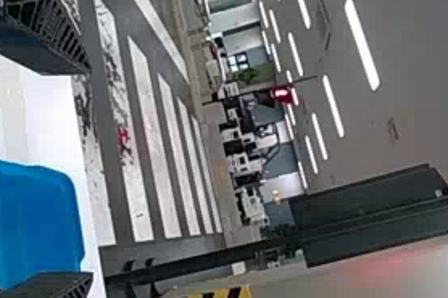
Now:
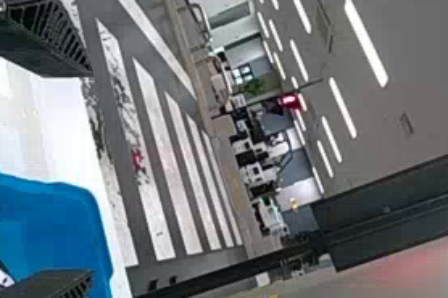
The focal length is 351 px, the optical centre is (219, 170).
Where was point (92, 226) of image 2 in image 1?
[69, 210]
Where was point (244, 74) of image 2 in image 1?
[239, 63]
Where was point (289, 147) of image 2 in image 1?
[277, 140]
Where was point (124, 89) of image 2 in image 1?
[116, 67]
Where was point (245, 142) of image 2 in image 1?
[234, 131]
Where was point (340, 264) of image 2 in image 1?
[313, 261]
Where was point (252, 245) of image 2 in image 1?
[231, 234]
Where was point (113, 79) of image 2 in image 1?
[106, 56]
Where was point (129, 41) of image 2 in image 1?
[126, 18]
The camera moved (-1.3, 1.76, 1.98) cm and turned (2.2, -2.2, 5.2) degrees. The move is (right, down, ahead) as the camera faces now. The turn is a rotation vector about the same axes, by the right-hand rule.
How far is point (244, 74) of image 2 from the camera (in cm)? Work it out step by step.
In image 1: (239, 63)
Lens distortion: small
With the camera's turn undone = (239, 63) rotated by (-2.2, 2.2, -5.2) degrees = (243, 75)
Shift in x = 243 - 244 = -1 px, too small to triangulate
Estimated depth ≈ 796.1 cm
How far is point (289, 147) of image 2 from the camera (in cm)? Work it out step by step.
In image 1: (277, 140)
Lens distortion: small
With the camera's turn undone = (277, 140) rotated by (-2.2, 2.2, -5.2) degrees = (288, 148)
Shift in x = 288 - 289 = -1 px, too small to triangulate
Estimated depth ≈ 887.5 cm
